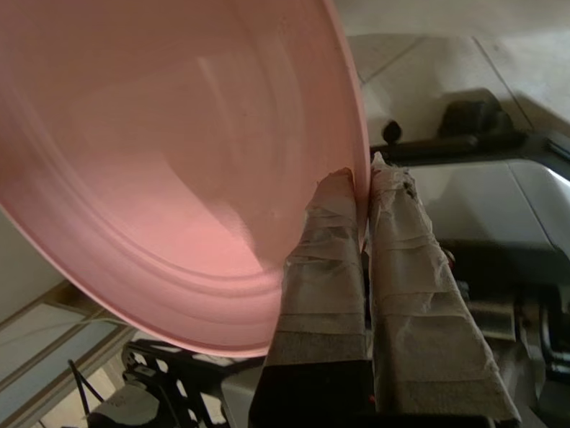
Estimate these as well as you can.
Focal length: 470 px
(1) Answer this for the image: the spot at (473, 146) closer to the camera than the spot at (192, 128)? True or false?
Solution: false
(2) What's the depth to the spot at (218, 282)? Answer in a sentence.
Solution: The z-distance from the camera to the spot at (218, 282) is 21.5 cm.
(3) Of the spot at (311, 89) and the spot at (76, 243), which has the smaller depth? Answer in a sentence.
Solution: In the depth comparison of the spot at (311, 89) and the spot at (76, 243), the closer one is the spot at (311, 89).
(4) closer one? the spot at (462, 252) / the plate at (135, 146)
Answer in a sentence.
Solution: In this photo, of the spot at (462, 252) and the plate at (135, 146), the one closer to the camera is the plate at (135, 146).
(5) Give me the depth of the spot at (132, 55). Answer in a sentence.
Solution: Relative to the camera, the spot at (132, 55) sits at a depth of 18.6 cm.
